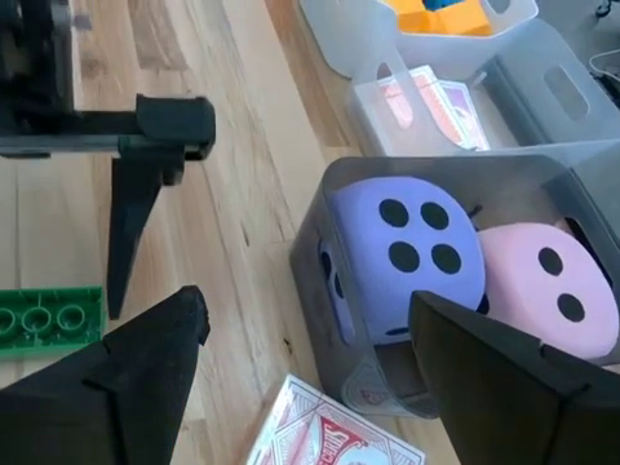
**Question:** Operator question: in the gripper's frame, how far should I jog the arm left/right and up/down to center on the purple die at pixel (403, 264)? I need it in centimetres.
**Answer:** 5.7 centimetres right; 3.1 centimetres down

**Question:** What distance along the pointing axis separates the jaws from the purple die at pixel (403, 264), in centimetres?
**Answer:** 9.6 centimetres

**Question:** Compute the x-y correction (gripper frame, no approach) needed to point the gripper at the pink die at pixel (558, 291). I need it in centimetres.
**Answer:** 15.0 centimetres right; 5.4 centimetres down

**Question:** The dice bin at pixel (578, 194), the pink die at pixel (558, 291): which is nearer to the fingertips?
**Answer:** the pink die

